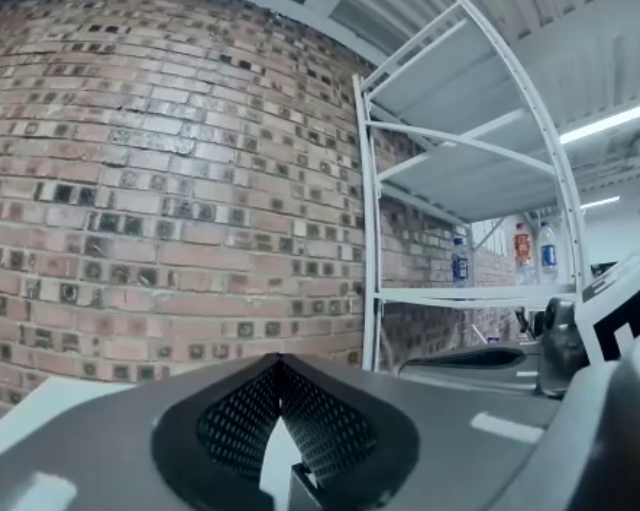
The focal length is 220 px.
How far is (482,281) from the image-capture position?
1565mm

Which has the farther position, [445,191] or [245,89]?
[445,191]

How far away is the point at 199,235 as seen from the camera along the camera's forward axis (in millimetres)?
504

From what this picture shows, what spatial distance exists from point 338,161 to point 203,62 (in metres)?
0.623

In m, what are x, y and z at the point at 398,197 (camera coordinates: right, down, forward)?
(0.347, -0.249, 0.929)

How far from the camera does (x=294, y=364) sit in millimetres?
96

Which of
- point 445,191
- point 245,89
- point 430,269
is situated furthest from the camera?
point 430,269

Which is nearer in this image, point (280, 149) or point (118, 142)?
point (118, 142)

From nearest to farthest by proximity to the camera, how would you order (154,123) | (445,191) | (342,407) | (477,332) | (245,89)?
1. (342,407)
2. (154,123)
3. (245,89)
4. (445,191)
5. (477,332)

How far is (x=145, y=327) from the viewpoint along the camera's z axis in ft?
1.326

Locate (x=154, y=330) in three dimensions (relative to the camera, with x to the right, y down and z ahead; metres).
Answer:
(-0.388, 0.186, 0.415)

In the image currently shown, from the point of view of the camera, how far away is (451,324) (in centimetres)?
122.2

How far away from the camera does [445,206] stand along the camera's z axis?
44.62 inches

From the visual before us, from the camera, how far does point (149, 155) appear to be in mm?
439

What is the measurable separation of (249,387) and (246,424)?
0.017 m

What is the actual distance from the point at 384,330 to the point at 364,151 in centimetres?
72.4

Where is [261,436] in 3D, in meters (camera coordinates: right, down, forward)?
(-0.024, 0.084, 0.082)

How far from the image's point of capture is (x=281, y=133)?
687 mm

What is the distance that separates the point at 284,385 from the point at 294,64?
1139 mm

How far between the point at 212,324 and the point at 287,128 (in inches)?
27.14

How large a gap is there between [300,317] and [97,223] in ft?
2.004

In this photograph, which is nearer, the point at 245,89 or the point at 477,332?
the point at 245,89

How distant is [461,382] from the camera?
11.5 cm
